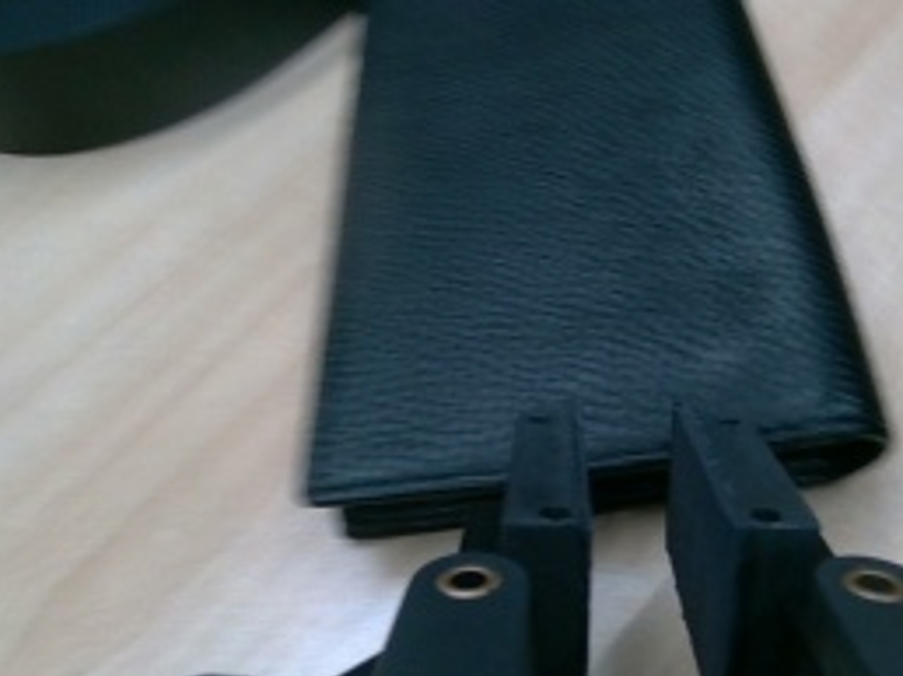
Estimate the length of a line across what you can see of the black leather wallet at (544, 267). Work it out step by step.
Physical span ≈ 9.8 cm
Opposite edges: (337, 267), (834, 267)
Span in the image = 834 - 337 = 497 px
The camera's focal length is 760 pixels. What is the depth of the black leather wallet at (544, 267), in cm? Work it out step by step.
Depth = focal length * physical span / span in the image = 760 * 9.8 / 497 = 15.0 cm
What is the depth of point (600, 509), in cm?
12.1
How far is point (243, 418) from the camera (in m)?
0.157
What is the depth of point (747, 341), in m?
0.124
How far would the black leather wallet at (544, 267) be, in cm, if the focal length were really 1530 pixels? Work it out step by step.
Depth = focal length * physical span / span in the image = 1530 * 9.8 / 497 = 30.2 cm
